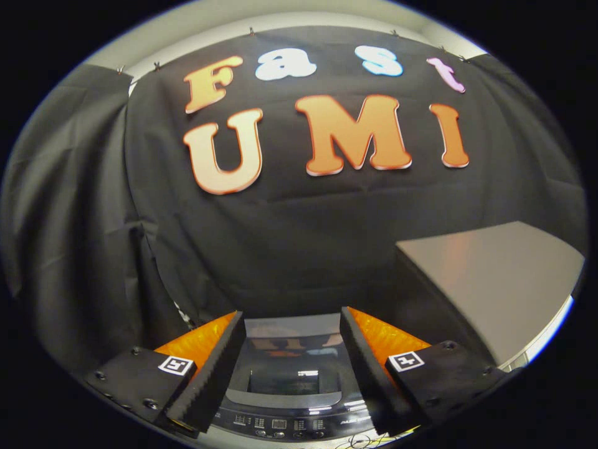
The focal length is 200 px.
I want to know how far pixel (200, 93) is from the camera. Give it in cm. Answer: 62 centimeters
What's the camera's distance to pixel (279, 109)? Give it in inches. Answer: 24 inches
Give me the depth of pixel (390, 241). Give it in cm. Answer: 67 centimeters
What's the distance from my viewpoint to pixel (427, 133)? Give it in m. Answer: 0.57 meters
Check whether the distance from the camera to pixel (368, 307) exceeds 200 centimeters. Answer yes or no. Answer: no
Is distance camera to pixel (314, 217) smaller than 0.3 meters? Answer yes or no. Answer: no
